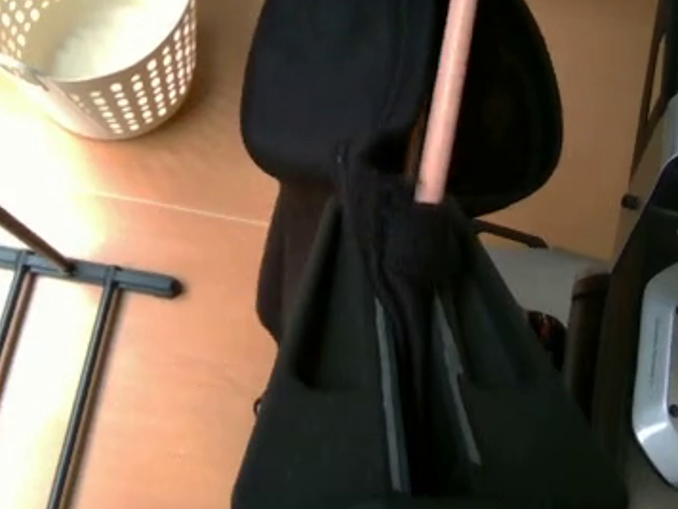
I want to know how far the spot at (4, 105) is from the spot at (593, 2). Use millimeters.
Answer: Approximately 1373 millimeters.
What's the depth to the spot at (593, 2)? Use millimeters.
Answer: Approximately 1491 millimeters.
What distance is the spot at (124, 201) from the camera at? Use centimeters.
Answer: Approximately 121 centimeters.
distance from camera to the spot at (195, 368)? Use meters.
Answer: Approximately 1.15 meters.
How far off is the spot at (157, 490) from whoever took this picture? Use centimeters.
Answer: Approximately 109 centimeters.
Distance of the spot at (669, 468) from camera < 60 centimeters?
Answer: Yes.
